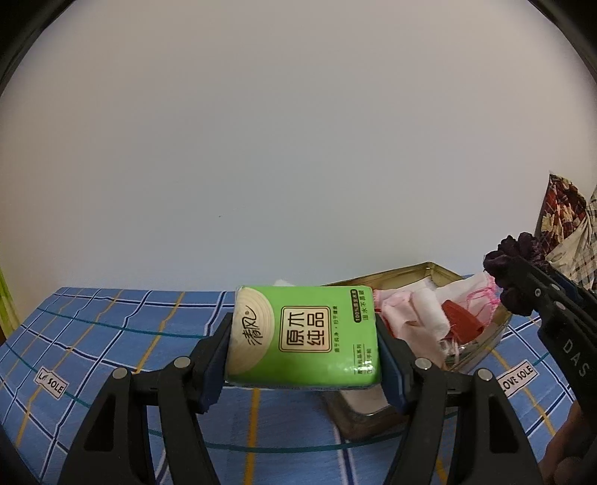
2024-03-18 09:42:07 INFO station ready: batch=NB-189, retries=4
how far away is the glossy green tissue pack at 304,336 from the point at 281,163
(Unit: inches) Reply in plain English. That's roughly 11.9 inches.
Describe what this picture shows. A black gripper holds a green packet with Chinese writing above a blue checked cloth, with a bin of pink and white items behind it and a plain pale wall in the background.
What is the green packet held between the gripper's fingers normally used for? Wiping or cleaning hands and face
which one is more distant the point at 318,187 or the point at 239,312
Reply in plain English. The point at 318,187 is further.
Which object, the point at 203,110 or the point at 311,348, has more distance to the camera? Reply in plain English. The point at 203,110 is further away.
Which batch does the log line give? NB-189
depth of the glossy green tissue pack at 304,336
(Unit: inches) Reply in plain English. Estimated at 3.9 inches.
